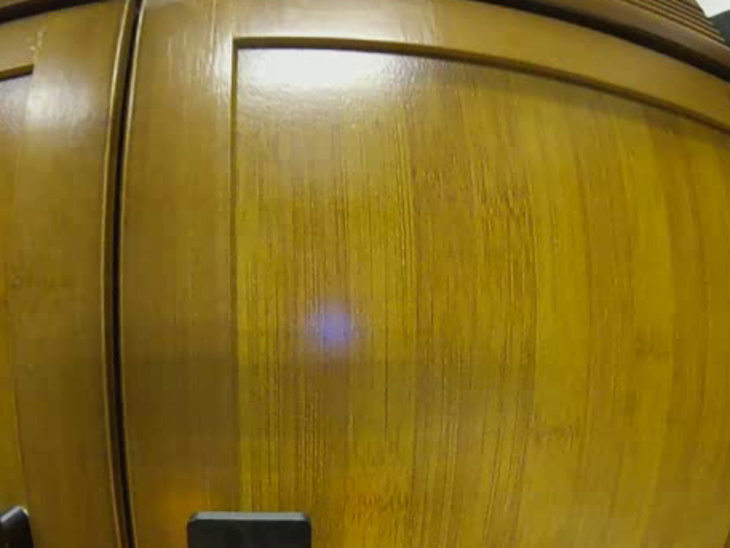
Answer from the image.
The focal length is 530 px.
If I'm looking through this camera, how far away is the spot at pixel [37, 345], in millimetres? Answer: Approximately 122 millimetres.
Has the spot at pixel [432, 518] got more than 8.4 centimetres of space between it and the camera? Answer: Yes
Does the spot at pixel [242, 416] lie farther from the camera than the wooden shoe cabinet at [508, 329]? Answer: No
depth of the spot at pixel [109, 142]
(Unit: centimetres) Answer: Roughly 13.5 centimetres from the viewpoint.
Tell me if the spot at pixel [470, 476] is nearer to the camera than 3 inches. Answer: No
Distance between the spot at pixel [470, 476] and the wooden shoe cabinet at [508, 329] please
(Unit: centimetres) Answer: My estimate is 5.6 centimetres.
